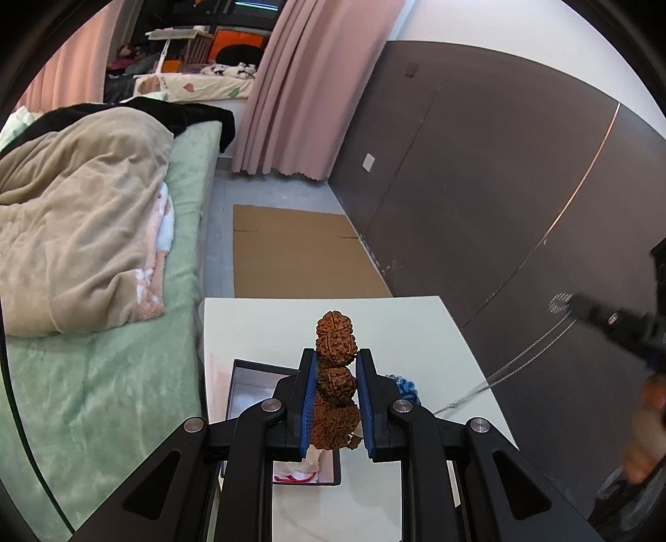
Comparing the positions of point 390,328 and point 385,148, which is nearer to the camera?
point 390,328

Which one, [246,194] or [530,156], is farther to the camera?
[246,194]

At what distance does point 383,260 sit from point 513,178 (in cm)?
74.5

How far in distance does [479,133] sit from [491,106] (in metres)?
0.129

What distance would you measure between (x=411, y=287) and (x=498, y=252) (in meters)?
0.438

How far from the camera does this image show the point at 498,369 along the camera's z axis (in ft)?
2.221

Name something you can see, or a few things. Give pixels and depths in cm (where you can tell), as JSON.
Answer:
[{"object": "tan blanket", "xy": [83, 234]}, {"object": "green bed", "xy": [95, 375]}, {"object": "flattened cardboard sheet", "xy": [299, 254], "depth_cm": 116.5}, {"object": "open black box", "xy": [249, 387], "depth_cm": 26.5}, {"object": "white desk", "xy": [400, 329], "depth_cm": 41.6}, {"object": "bead bracelet", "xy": [334, 375]}]

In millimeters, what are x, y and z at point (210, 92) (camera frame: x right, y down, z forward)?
(-741, -1170, 1051)

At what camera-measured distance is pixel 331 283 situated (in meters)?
1.110

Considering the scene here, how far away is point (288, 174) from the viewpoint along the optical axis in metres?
1.585

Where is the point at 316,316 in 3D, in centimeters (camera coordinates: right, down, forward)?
(-2.7, 3.9, 37.8)

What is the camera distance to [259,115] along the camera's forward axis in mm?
1183

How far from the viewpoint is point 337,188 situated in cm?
166.8

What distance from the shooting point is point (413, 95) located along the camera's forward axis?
0.952 meters

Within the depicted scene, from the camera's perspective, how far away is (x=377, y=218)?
1.287m

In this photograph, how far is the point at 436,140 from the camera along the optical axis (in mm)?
885

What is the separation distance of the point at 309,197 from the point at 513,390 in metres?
1.503

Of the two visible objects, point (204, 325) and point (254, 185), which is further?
point (254, 185)
